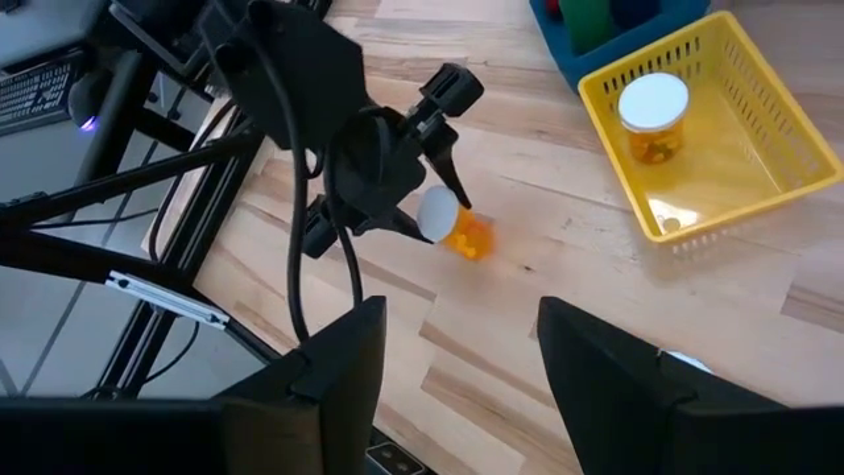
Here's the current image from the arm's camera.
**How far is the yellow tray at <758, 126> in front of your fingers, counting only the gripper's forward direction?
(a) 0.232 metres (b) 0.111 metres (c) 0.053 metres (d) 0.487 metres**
(a)

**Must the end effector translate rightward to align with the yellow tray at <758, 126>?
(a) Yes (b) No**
(a)

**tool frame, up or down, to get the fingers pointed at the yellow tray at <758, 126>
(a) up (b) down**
(a)

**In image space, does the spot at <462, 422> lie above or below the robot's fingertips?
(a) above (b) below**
(b)

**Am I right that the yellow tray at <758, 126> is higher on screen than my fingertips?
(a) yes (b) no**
(a)

